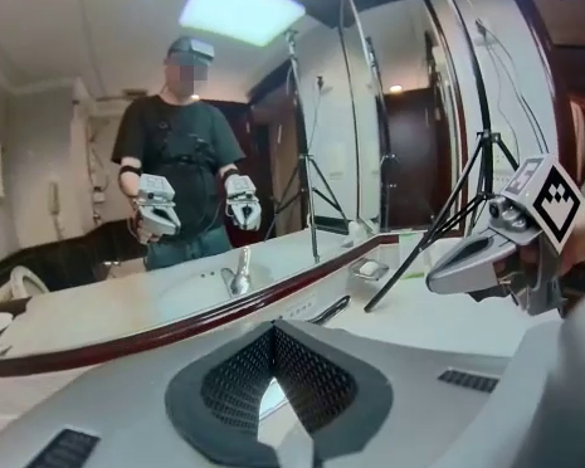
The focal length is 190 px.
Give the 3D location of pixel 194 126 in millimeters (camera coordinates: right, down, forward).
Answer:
(-404, -453, 662)

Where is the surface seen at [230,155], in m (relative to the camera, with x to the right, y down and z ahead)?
(-0.277, -0.361, 0.795)

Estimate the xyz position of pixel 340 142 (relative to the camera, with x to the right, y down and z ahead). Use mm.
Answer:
(260, -479, 938)

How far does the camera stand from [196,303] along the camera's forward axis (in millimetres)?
498

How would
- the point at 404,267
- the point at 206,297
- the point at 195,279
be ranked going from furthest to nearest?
1. the point at 195,279
2. the point at 206,297
3. the point at 404,267

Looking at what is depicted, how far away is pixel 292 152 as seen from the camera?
156.9cm

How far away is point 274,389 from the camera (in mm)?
256

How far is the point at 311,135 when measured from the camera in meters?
1.022

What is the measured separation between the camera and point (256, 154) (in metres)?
1.745

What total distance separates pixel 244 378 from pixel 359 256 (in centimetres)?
50.0

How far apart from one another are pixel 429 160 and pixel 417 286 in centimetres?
53.5

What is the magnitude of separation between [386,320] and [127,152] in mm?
998

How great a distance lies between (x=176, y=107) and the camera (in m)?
0.598

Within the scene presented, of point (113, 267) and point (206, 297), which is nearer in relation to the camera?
point (206, 297)

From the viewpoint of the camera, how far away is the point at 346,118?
0.882 m

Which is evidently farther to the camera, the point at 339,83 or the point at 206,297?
the point at 339,83

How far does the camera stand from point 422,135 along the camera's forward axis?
0.684m

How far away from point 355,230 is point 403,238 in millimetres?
281

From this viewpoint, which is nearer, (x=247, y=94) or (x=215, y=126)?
(x=215, y=126)

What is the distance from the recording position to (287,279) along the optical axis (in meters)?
0.366

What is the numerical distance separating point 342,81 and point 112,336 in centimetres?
126.6

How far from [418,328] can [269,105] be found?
1.829 meters

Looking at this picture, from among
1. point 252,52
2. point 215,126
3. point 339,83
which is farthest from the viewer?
point 252,52
